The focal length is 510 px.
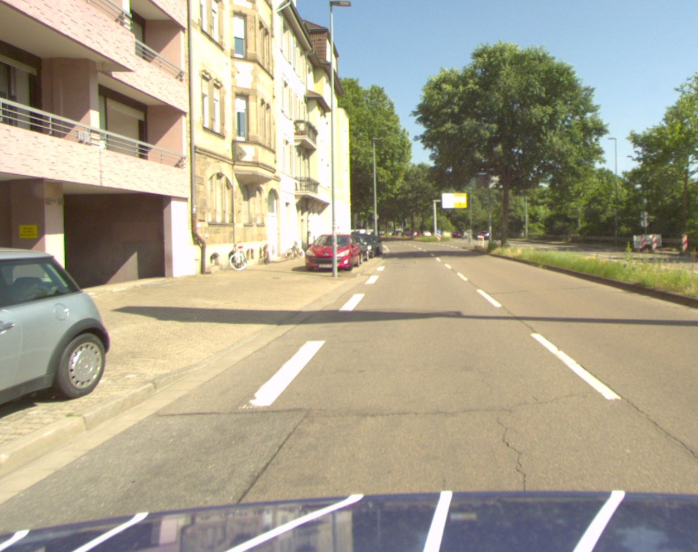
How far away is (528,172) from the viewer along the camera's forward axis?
3496 cm

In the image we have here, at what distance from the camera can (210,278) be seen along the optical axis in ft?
61.6

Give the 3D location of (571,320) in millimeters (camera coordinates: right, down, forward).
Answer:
(3938, 801, 8432)

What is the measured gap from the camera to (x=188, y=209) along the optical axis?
59.5 ft

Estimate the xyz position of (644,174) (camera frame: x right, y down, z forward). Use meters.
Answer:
(25.38, -8.63, 39.17)

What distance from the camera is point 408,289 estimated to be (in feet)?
50.7

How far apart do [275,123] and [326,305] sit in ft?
57.2

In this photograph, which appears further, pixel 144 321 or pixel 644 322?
pixel 144 321

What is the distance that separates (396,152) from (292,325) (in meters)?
57.7

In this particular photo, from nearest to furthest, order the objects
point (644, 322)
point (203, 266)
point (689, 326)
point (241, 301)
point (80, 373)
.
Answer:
point (80, 373), point (689, 326), point (644, 322), point (241, 301), point (203, 266)

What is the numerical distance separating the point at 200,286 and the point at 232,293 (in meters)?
1.82

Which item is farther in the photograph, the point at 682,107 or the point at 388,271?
the point at 682,107

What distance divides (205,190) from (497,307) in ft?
40.8

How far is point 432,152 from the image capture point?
3445 cm

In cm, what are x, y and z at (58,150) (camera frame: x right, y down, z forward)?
(-602, -272, 1213)

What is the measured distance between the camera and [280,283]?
17547 millimetres

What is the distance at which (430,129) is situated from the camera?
1153 inches

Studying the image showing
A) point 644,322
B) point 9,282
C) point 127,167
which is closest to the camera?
point 9,282

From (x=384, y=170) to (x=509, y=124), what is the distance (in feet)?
117

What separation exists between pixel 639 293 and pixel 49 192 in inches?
550

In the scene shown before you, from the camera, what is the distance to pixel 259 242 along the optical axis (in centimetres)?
2502

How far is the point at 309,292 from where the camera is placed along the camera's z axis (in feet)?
50.8

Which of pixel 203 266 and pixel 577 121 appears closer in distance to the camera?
pixel 203 266
